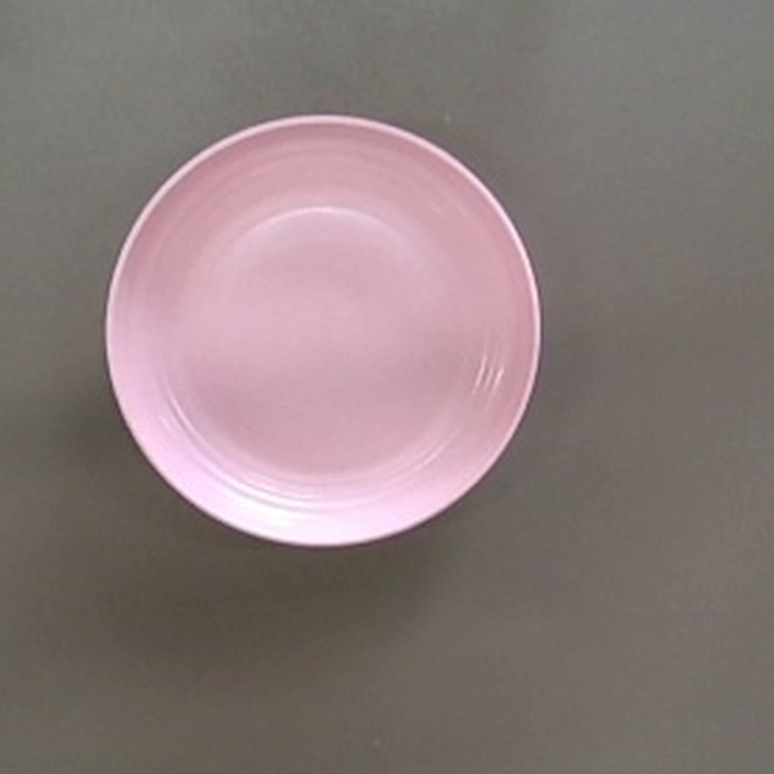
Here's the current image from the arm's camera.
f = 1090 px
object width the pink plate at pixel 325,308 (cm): 20
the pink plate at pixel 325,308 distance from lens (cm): 52
